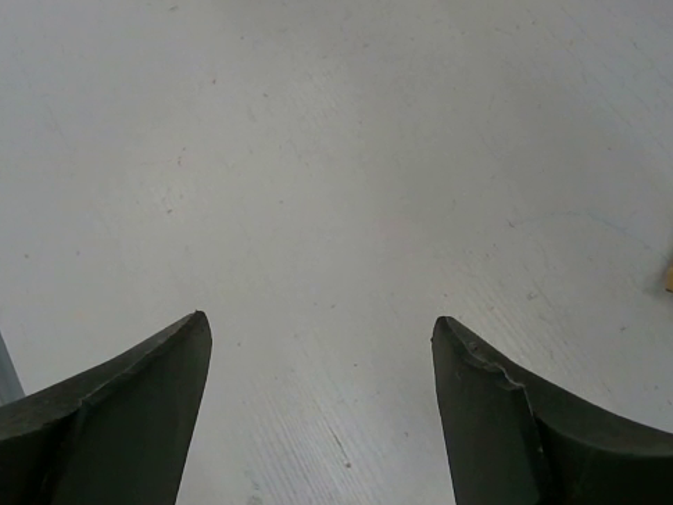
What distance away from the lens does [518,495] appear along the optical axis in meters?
0.08

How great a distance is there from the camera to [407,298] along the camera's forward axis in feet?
0.98

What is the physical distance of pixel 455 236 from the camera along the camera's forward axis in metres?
0.30

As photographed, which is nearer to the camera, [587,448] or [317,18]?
[587,448]

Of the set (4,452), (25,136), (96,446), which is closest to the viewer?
(4,452)

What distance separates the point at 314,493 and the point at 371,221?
0.498 feet

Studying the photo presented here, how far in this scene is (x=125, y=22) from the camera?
1.248 feet

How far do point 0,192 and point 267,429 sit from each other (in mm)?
245

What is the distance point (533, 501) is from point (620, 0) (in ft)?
1.08

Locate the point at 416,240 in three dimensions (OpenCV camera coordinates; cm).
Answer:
(4.5, -0.6, 30.5)

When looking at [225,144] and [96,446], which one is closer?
[96,446]

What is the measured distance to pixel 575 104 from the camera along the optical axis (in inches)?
11.98

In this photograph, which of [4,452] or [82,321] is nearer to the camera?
[4,452]

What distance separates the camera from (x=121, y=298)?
0.33 meters

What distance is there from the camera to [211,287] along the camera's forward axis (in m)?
0.32

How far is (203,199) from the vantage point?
0.34 meters

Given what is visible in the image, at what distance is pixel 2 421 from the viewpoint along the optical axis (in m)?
0.08

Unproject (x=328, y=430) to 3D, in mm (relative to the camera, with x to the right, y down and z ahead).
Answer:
(-4, 96, 290)

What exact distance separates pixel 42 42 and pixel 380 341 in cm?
32.2

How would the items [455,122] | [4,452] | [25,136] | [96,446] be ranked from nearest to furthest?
[4,452] < [96,446] < [455,122] < [25,136]

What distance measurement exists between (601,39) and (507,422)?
29.7 centimetres

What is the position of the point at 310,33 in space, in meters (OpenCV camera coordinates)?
(-0.017, -0.139, 0.349)

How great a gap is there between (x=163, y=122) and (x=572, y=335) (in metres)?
0.28
